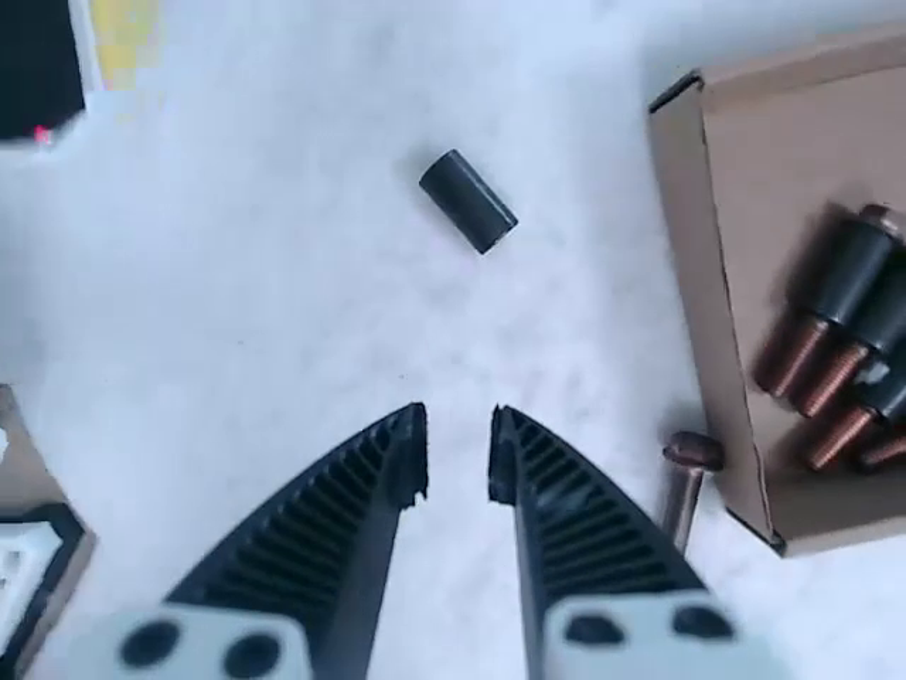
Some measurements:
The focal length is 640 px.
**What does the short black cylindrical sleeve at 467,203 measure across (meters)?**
0.017 m

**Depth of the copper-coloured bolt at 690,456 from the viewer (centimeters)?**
23.2 cm

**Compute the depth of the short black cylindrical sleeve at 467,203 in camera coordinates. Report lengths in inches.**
8.7 in

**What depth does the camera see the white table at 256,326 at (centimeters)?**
23.3 cm

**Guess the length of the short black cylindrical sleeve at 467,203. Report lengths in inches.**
1.4 in

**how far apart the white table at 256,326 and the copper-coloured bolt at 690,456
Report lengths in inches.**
6.5 in

